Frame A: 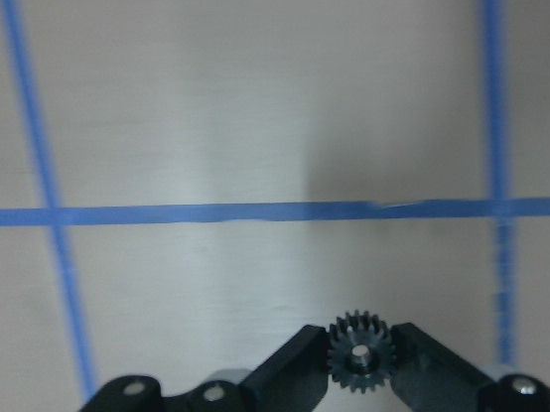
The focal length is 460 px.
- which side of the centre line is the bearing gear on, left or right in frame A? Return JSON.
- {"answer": "right"}
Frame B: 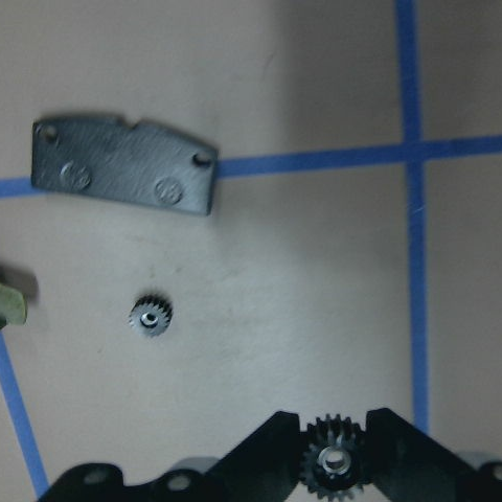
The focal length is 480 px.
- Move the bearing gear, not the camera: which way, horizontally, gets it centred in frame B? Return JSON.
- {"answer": "right"}
